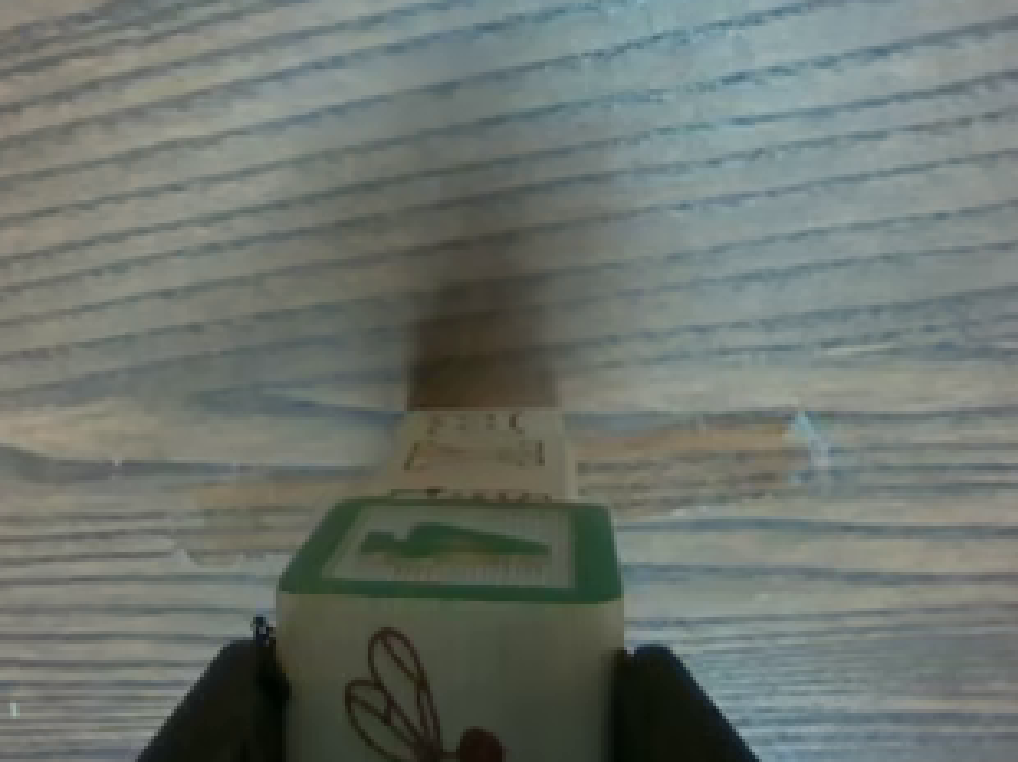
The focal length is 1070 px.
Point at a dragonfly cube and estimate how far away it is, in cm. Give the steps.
Position in the image: (451, 592)
Endpoints: (284, 661), (616, 657)
Span in the image = √((616 - 284)² + (661 - 657)²) = 332 px
Actual span ≈ 2.6 cm
Depth = focal length × actual span / span in the image = 1070 × 2.6 / 332 = 8.4 cm
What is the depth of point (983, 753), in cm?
21.2
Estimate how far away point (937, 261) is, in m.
0.202
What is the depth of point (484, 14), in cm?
20.1
